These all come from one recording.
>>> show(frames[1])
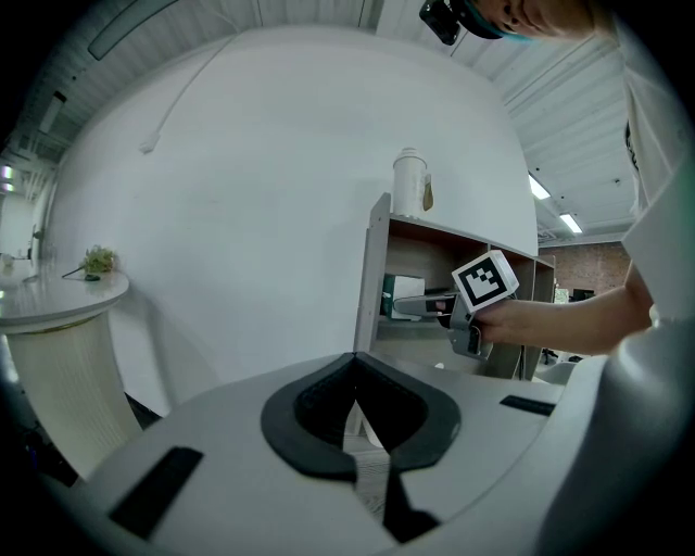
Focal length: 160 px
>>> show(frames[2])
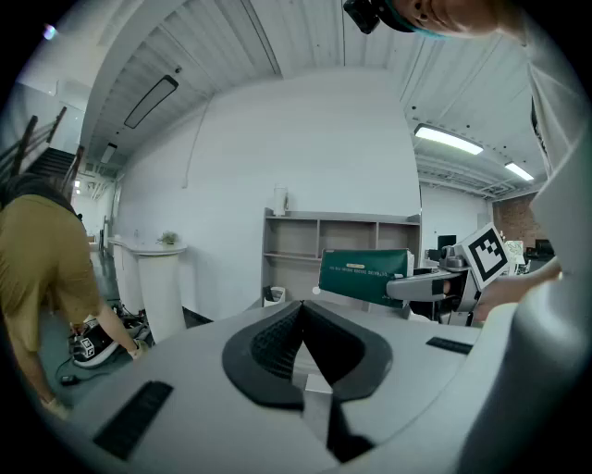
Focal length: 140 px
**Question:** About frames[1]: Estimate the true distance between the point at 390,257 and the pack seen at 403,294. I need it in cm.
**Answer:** They're about 18.1 centimeters apart.

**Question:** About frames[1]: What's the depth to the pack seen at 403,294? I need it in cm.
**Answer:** Roughly 30.4 centimeters from the viewpoint.

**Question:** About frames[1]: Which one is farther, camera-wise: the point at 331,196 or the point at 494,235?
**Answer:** That's the point at 494,235.

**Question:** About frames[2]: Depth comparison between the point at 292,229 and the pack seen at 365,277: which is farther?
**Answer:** It would be the point at 292,229.

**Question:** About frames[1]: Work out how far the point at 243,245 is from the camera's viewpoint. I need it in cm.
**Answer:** Looks like 40.4 centimeters.

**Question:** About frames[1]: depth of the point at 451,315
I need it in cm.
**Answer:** Looks like 23.0 centimeters.

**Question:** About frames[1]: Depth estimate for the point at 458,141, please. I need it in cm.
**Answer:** Approximately 49.2 centimeters.

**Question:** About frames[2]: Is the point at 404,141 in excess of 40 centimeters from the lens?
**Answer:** yes

